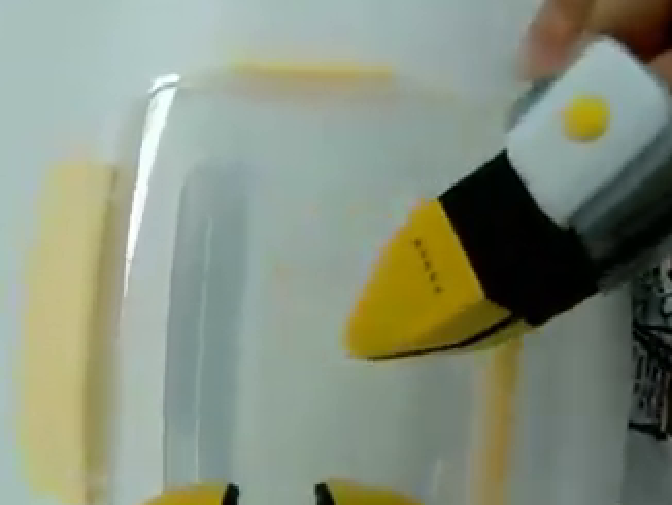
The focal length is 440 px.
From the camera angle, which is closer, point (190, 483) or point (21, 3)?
point (190, 483)

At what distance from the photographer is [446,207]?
0.107 meters

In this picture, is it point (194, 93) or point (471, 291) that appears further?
point (194, 93)

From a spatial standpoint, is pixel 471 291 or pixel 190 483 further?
pixel 190 483

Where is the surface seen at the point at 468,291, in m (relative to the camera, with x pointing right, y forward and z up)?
(0.032, 0.101, -0.009)

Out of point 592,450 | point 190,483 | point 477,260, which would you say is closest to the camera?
point 477,260

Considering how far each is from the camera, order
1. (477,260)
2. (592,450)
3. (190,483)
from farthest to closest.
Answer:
1. (592,450)
2. (190,483)
3. (477,260)

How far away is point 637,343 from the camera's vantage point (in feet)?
0.756

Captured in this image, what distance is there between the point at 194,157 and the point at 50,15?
0.181 meters

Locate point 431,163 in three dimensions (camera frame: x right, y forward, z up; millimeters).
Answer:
(54, 235, 49)

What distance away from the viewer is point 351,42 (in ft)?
0.816

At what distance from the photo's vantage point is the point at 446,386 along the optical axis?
0.210 meters

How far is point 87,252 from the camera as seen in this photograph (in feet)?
0.662

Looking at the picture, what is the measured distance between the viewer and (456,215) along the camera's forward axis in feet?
0.343

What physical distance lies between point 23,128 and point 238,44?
0.145 meters

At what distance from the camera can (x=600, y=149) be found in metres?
0.072

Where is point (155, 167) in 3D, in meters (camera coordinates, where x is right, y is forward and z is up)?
(-0.095, 0.216, 0.047)

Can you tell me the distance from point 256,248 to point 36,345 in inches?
5.17

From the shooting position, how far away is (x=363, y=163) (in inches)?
9.05

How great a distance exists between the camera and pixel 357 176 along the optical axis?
0.228 meters

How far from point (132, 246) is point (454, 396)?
0.182 m

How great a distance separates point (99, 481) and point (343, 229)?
18.3 cm

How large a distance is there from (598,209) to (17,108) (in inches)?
11.93
